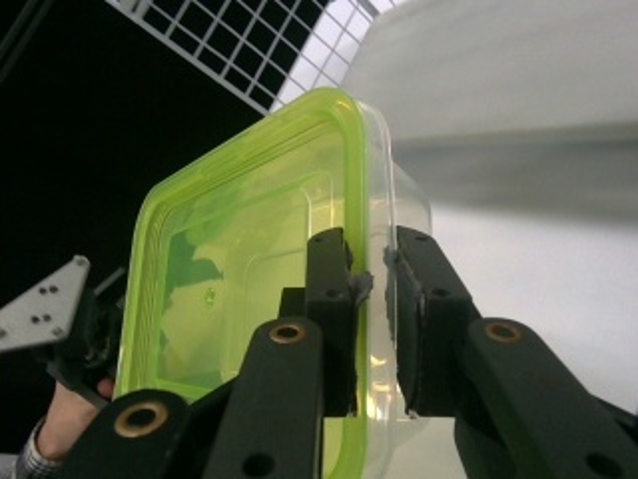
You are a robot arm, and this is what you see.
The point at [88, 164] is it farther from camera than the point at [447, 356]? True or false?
true
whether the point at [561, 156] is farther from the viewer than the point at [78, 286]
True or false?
false
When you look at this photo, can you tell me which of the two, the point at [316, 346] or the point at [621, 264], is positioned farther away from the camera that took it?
the point at [621, 264]
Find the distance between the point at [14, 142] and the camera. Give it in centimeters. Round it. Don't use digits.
ninety-nine centimetres
